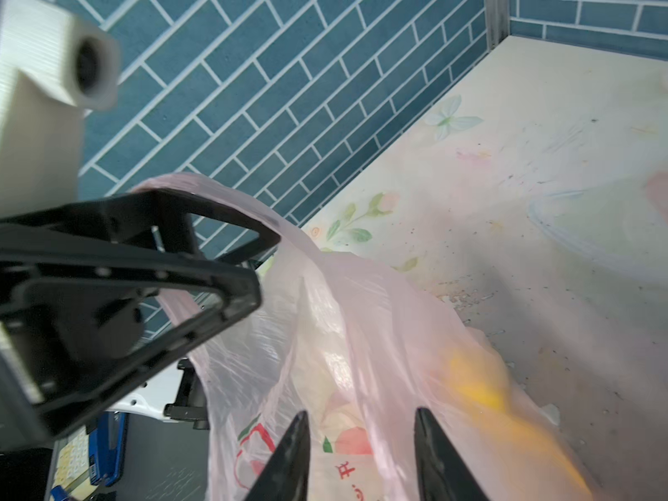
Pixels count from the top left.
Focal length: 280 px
[INFO] point (630,411) distance to camera: 0.240 meters
[INFO] line length point (630,411) to point (170,127): 0.668 meters
[INFO] d(point (135,233), point (531,325)): 0.389 meters
